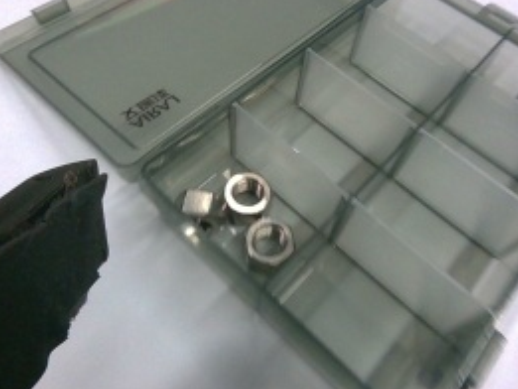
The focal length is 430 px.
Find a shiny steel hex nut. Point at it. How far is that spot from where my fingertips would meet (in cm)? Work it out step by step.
Where the fingertips would meet: at (312, 191), depth: about 11.4 cm
Shiny steel hex nut: at (268, 231), depth: about 19.2 cm
Forward = object depth - fingertip depth = 19.2 - 11.4 = 7.8 cm
Right of the fingertips: about -1.3 cm
Down from the fingertips: about 2.3 cm
Distance = sqrt(forward^2 + right^2 + down^2) = sqrt(7.8^2 + (-1.3)^2 + 2.3^2) = 8.2 cm
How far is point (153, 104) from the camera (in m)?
0.214
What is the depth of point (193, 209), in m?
0.193
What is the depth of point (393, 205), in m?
0.211
